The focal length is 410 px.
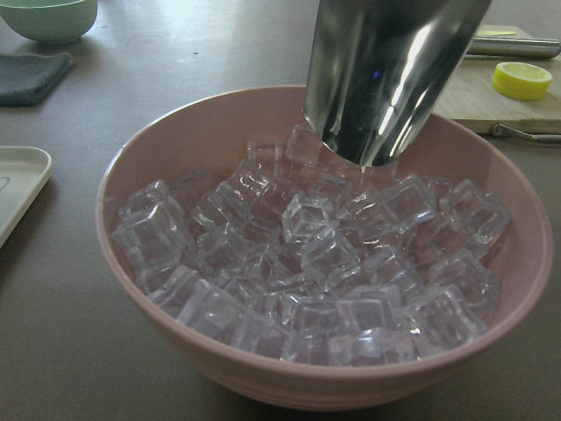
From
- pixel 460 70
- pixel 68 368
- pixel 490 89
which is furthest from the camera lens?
pixel 460 70

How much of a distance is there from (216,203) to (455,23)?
5.82 inches

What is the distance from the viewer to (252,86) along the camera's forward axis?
49.1cm

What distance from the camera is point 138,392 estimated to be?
8.25 inches

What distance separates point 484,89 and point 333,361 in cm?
42.8

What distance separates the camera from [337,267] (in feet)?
0.712

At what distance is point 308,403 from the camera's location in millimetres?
143

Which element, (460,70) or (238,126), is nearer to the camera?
(238,126)

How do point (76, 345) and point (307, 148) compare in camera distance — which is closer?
point (76, 345)

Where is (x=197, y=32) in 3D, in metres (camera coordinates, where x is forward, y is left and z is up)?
(0.637, 0.130, 0.283)

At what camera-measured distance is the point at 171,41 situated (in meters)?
0.599

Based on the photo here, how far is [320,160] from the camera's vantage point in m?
0.275

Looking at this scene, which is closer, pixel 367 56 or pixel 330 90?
pixel 367 56

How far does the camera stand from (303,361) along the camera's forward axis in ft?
0.486

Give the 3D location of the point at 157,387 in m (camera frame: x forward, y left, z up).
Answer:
(0.212, 0.064, -0.091)

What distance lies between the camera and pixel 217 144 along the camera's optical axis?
0.835 ft

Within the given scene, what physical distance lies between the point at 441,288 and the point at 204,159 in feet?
0.508

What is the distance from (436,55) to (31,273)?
27.2 centimetres

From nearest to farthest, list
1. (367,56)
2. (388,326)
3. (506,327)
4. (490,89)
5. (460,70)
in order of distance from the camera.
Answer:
(506,327)
(388,326)
(367,56)
(490,89)
(460,70)

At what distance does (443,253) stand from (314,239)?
0.069 m

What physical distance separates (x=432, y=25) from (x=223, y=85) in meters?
0.346

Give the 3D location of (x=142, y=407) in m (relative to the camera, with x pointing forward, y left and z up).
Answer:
(0.204, 0.069, -0.097)

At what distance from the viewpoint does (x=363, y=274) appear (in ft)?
0.700
